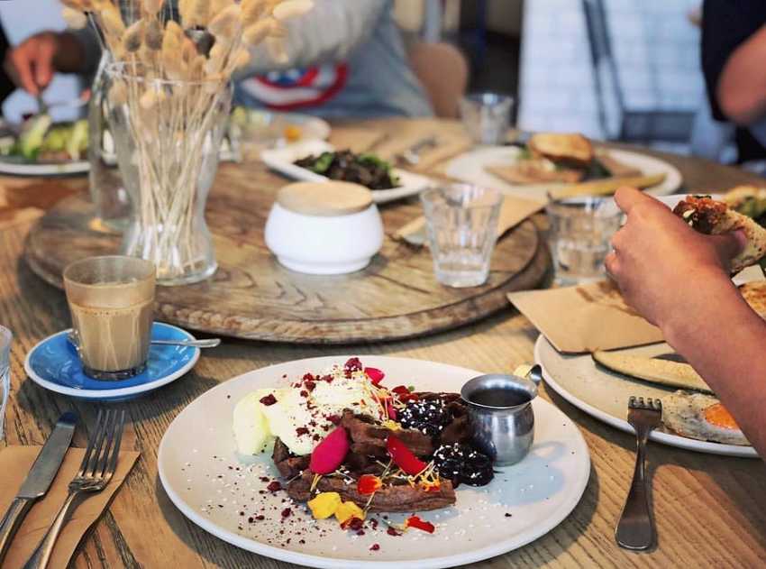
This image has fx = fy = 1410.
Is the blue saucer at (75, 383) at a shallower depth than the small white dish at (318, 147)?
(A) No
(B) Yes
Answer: B
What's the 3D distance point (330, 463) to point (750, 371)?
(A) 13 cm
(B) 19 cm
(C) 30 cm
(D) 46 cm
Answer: C
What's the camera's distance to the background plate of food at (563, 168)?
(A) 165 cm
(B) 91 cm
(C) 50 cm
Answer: A
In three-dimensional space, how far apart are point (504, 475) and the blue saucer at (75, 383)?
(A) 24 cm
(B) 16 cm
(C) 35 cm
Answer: C
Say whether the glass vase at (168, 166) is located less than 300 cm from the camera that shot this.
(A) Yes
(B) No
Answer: A
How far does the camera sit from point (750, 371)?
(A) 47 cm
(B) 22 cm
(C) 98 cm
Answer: C
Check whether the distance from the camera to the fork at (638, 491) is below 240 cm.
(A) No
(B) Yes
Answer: B
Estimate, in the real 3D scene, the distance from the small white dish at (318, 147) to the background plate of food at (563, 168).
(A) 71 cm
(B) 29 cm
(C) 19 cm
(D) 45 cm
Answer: B
